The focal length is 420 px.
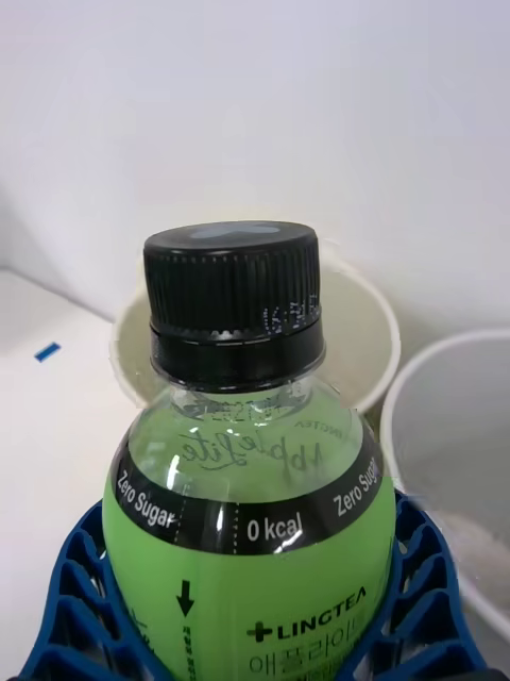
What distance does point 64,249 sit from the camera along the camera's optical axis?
23.55 inches

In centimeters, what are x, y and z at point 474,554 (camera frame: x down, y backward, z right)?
(20.0, -39.1, 21.2)

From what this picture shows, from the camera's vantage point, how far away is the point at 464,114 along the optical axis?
23.0 cm

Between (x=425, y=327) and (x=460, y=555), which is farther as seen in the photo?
(x=460, y=555)

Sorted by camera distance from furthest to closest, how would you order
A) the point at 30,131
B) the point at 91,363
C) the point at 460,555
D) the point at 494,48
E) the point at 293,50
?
the point at 91,363, the point at 30,131, the point at 460,555, the point at 293,50, the point at 494,48

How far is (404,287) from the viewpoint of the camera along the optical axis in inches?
12.57

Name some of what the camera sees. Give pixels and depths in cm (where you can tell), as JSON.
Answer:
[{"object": "light green bin", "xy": [361, 319], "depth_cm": 33.4}, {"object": "gray bin", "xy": [453, 447]}, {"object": "bottle", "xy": [250, 511]}]

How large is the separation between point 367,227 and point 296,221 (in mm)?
59

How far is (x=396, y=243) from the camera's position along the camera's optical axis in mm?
299

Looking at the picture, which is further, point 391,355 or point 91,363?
point 91,363

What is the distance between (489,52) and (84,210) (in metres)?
0.437

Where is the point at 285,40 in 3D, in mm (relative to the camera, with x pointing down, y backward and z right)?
(-192, -261, 22)

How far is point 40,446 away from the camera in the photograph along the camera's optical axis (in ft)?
1.684

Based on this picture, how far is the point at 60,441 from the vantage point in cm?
51.9

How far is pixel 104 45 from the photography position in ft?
1.131

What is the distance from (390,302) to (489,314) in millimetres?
71

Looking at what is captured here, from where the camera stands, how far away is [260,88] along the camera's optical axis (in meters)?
0.287

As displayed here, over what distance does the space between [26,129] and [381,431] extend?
19.27 inches
